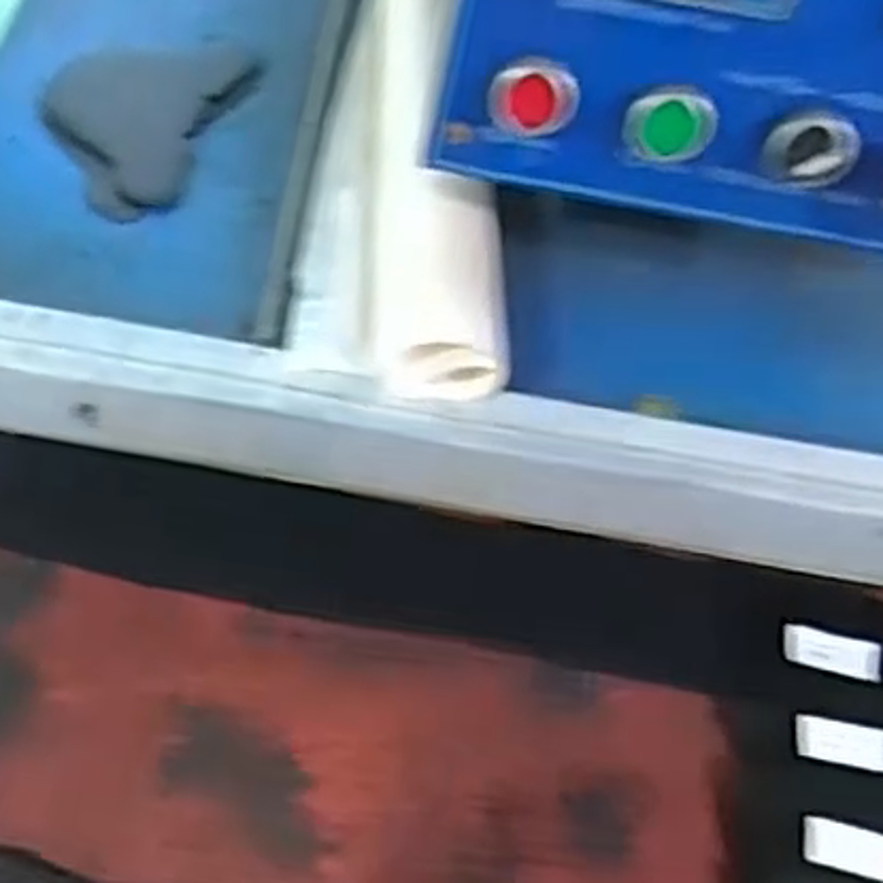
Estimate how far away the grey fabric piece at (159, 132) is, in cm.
64.0
